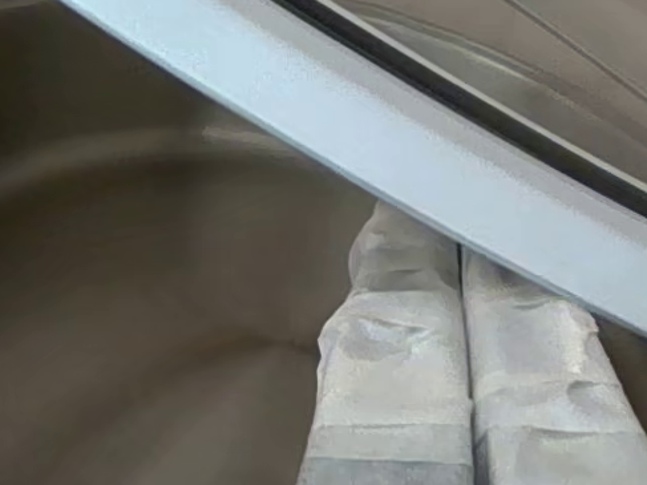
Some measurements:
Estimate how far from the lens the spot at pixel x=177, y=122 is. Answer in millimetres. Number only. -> 413
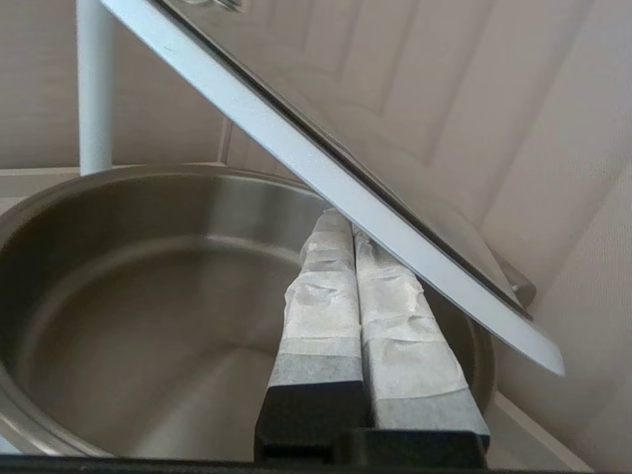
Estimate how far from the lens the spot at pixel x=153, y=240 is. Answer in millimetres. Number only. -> 401
